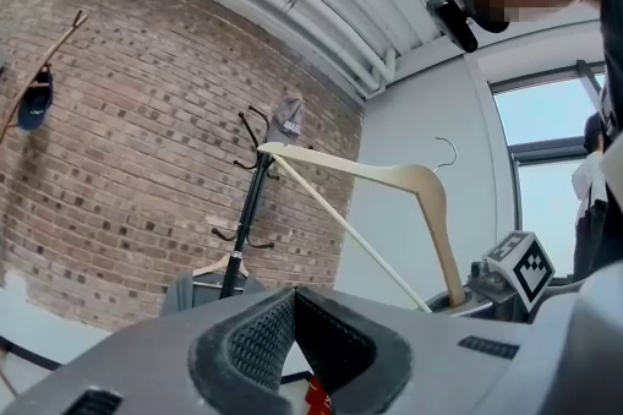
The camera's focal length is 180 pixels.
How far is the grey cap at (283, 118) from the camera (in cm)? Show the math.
Actual span ≈ 12.7 cm
Edge pixels: (272, 117), (303, 122)
Span in pixels = √((303 − 272)² + (122 − 117)²) = 31 px
Distance from the camera = focal length × actual span / span in pixels = 180 × 12.7 / 31 = 73.7 cm
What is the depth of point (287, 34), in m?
1.275
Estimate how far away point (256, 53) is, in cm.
114.8
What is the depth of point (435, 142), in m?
1.190
